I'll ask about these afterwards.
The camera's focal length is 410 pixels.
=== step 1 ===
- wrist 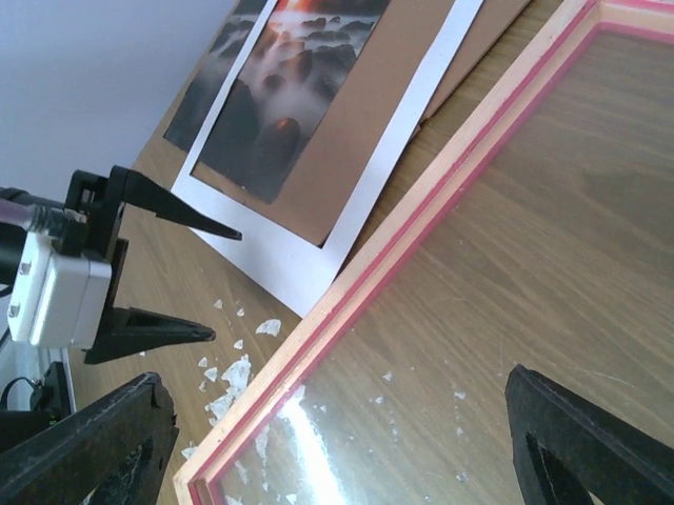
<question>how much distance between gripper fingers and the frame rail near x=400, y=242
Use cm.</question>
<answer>17.6</answer>
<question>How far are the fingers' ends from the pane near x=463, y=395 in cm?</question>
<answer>14.6</answer>
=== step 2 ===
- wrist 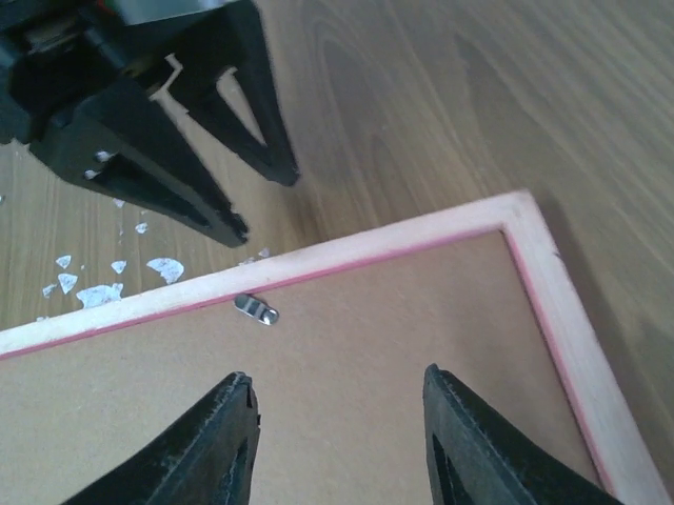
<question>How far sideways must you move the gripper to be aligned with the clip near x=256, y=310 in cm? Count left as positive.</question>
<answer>+4.1</answer>
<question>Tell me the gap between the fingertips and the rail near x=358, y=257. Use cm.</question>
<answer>10.3</answer>
